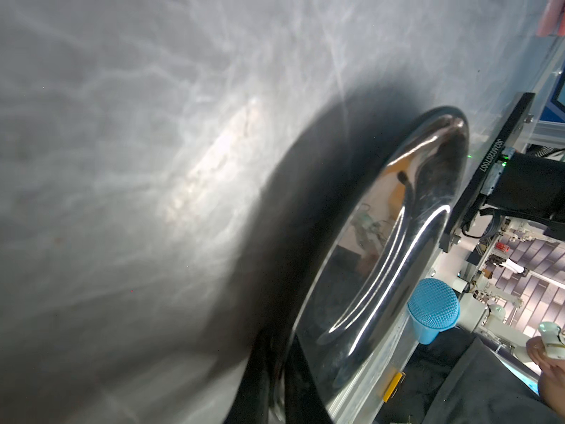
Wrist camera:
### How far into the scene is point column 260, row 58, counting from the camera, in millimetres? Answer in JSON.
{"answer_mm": 50}

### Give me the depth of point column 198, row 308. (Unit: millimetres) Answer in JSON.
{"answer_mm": 68}

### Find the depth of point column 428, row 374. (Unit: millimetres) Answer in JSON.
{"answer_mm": 721}

